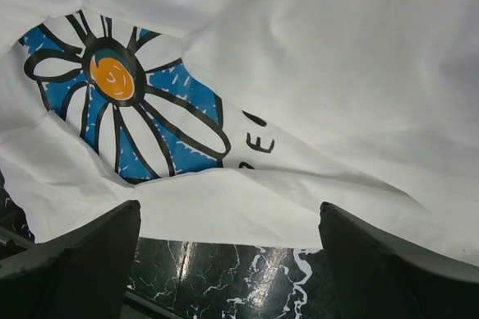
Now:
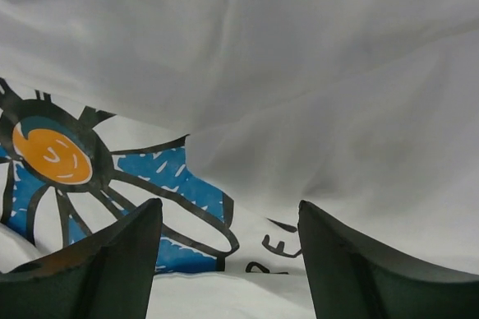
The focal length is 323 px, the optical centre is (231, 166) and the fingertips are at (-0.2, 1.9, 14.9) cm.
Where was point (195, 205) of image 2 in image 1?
[198, 110]
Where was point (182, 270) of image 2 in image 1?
[192, 169]
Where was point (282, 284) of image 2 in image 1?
[265, 179]
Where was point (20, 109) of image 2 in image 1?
[95, 45]
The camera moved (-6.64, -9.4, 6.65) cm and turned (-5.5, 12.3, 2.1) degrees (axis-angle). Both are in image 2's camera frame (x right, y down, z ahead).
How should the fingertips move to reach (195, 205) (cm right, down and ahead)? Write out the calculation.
Match in image 1: (198, 110)
Lens distortion: small
With the camera's turn undone = (198, 110) rotated by (5.5, -12.3, -2.1) degrees = (121, 76)
Disparity in y = 76 - 205 = -129 px
Pixels from centre = 76 - 166 = -90 px
Depth = (focal length × move down - pixels from centre × move ahead) / disparity = (323 × (-9.4) - (-90) × 6.65) / (-129) = (-3036.2 - (-598.5)) / (-129) = -2437.7 / (-129) = 18.9 cm
Right of the camera = (x - centre x) × depth / focal length = (195 - 231) × 18.9 / 323 = -2.1 cm
Down from the camera = (y - centre y) × depth / focal length = (205 - 166) × 18.9 / 323 = 2.3 cm
From the fingertips = (right, down, depth) - fingertips = (-2.1, 2.3, 18.9) - (-0.2, 1.9, 14.9) = (-1.9, 0.4, 4.0) cm
Between the fingers? no
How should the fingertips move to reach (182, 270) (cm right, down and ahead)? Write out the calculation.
Match in image 1: (192, 169)
Lens distortion: small
With the camera's turn undone = (192, 169) rotated by (5.5, -12.3, -2.1) degrees = (118, 140)
Disparity in y = 140 - 270 = -130 px
Pixels from centre = 140 - 166 = -26 px
Depth = (focal length × move down - pixels from centre × move ahead) / disparity = (323 × (-9.4) - (-26) × 6.65) / (-130) = (-3036.2 - (-172.9)) / (-130) = -2863.3 / (-130) = 22.0 cm
Right of the camera = (x - centre x) × depth / focal length = (182 - 231) × 22.0 / 323 = -3.3 cm
Down from the camera = (y - centre y) × depth / focal length = (270 - 166) × 22.0 / 323 = 7.1 cm
From the fingertips = (right, down, depth) - fingertips = (-3.3, 7.1, 22.0) - (-0.2, 1.9, 14.9) = (-3.1, 5.2, 7.1) cm
Between the fingers? no
